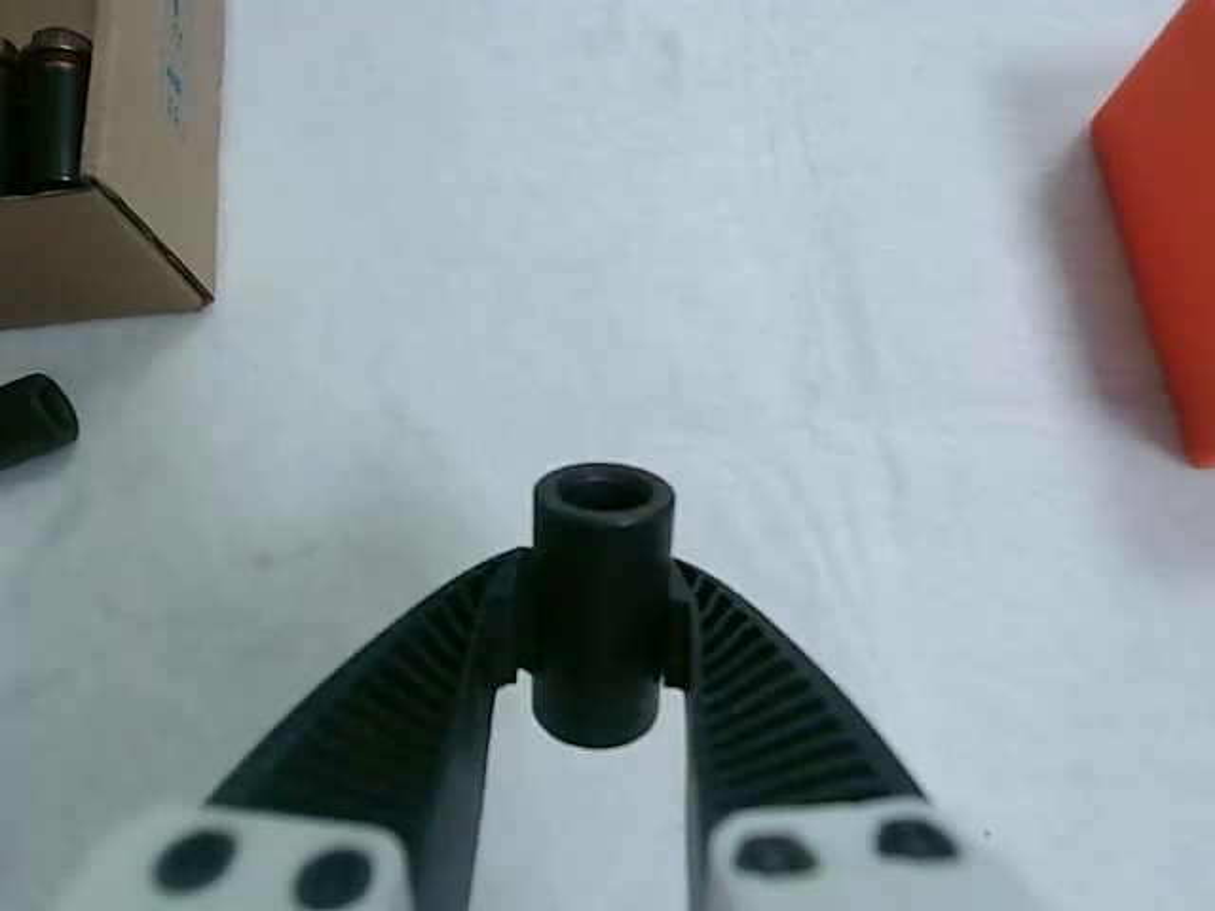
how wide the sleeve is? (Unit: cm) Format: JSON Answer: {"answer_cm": 2.1}
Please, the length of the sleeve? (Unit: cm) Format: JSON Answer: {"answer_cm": 4.4}
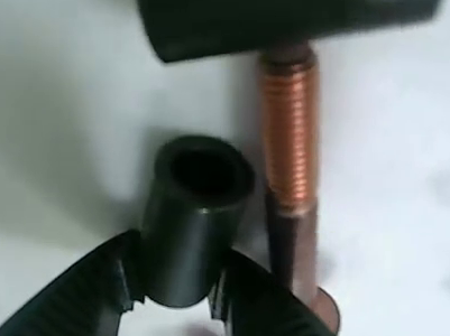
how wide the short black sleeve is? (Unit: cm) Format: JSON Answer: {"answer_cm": 1.9}
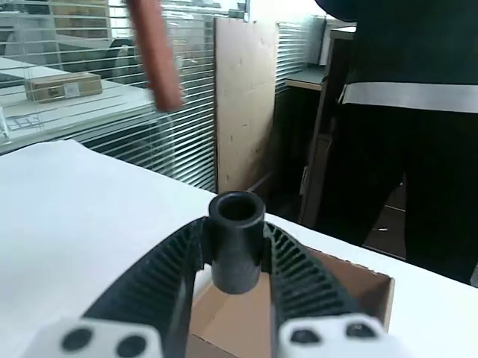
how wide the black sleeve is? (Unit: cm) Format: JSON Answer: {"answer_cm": 1.9}
